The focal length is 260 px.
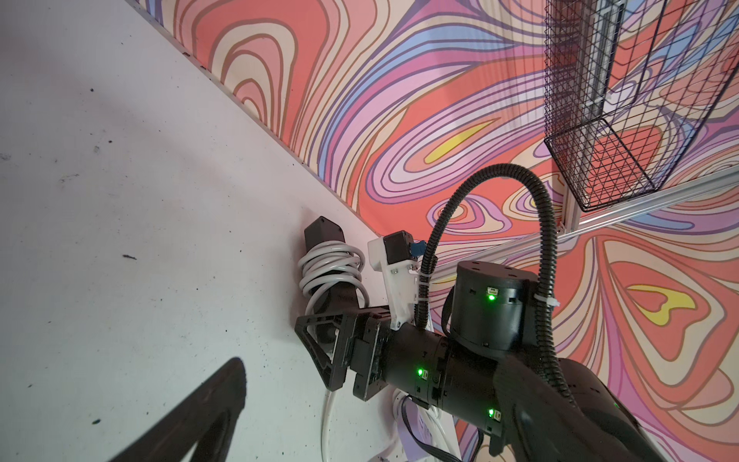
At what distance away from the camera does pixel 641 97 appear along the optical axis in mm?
465

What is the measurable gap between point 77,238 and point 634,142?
0.85m

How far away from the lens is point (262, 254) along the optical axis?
29.0 cm

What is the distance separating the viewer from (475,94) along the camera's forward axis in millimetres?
425

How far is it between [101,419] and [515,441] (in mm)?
211

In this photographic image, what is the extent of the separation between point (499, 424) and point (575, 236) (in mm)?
749

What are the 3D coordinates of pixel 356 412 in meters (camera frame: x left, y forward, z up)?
(0.018, 0.337, -0.226)

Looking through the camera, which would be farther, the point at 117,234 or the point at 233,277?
the point at 233,277

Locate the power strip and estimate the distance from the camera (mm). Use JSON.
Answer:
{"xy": [323, 235], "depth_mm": 334}

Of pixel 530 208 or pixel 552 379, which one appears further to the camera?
pixel 530 208

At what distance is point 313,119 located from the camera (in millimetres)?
417

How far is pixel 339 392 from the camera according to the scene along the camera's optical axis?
1.052 ft

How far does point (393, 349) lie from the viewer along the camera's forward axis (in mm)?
233

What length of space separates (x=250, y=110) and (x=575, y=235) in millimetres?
868

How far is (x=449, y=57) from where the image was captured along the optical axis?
377 mm

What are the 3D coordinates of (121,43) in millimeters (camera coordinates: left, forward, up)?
(224, 231, 155)

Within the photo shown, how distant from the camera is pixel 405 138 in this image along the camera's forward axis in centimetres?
47.1

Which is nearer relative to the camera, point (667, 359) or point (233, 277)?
point (233, 277)
